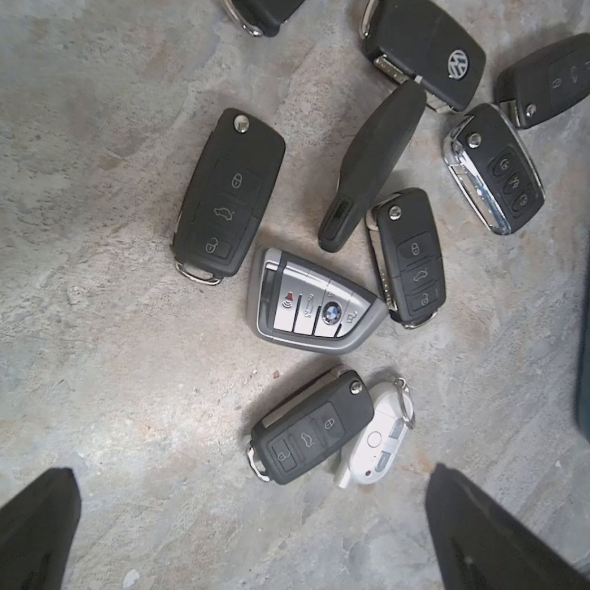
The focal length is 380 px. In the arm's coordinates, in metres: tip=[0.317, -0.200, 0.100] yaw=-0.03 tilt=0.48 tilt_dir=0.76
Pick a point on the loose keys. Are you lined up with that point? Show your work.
Loose keys: at (407, 257)
Going straight down, the gripper lands at: (191, 356)
Gap right in the picture ≈ 0.105 m
Gap up in the picture ≈ 0.040 m
Picture right, in the arm's axes = (cos(yaw), sin(yaw)) = (cos(-0.03), sin(-0.03)) = (1.000, -0.030)
Picture up, in the arm's axes = (-sin(yaw), cos(yaw)) = (0.030, 1.000)
Move = gap right × picture right + gap up × picture up = 0.105 × (1.000, -0.030) + 0.040 × (0.030, 1.000) = (0.106, 0.037) m
New position = tip + move = (0.317, -0.200) + (0.106, 0.037) = (0.423, -0.163) m
Length of the move = √(0.106² + 0.037²) = 0.112 m
Lined up (within 0.02 m)? 0.112 ≥ 0.02, so no
